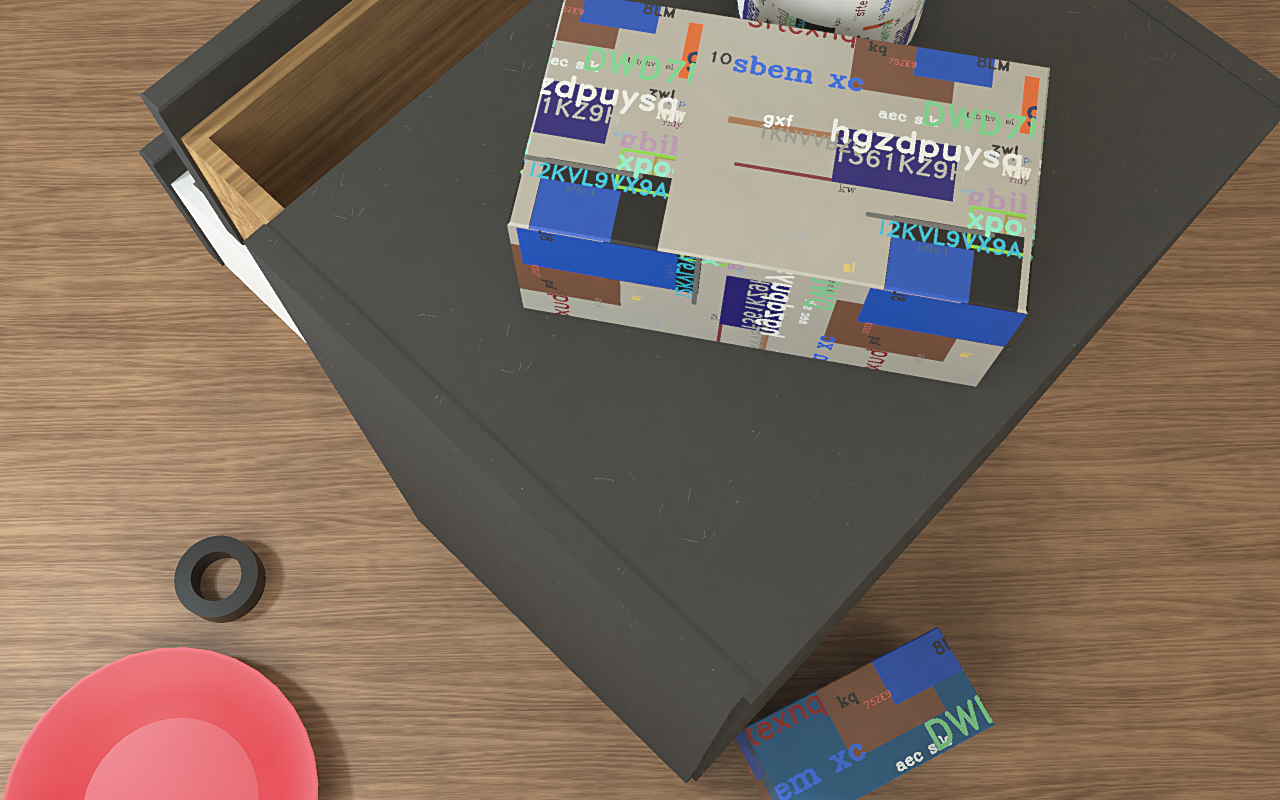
1. What's the camera depth reading for the box at (781, 189) (cm)? A rough figure will do.
40 cm.
2. Quick one: the spot at (439, 516) or the spot at (339, 462), which is farther out from the camera?
The spot at (339, 462).
3. Could you estimate how much farther the spot at (1275, 56) is from the camera than the spot at (97, 692) (cm)? A rough figure will do.
18 cm.
4. From the camera, how far is the spot at (172, 53) (cm)? A rough figure will do.
97 cm.
5. How far into the scene is the spot at (257, 789), counting from the camera (cm)? A rough figure will do.
78 cm.
6. depth of the spot at (345, 508)
Use cm. A rough figure will do.
84 cm.
